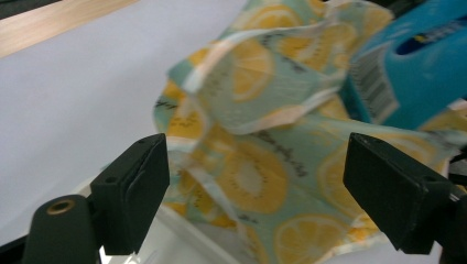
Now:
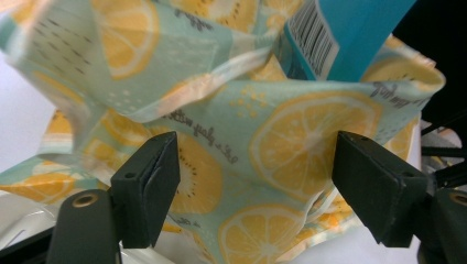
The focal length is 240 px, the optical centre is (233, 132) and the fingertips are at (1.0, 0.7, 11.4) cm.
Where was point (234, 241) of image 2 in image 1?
[287, 239]
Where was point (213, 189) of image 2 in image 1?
[278, 195]
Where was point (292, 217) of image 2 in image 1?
[339, 228]
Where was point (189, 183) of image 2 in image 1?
[258, 187]
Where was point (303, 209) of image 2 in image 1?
[349, 224]
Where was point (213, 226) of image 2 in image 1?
[271, 224]
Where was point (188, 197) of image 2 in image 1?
[255, 199]
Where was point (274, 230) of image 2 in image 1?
[323, 236]
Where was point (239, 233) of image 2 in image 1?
[293, 234]
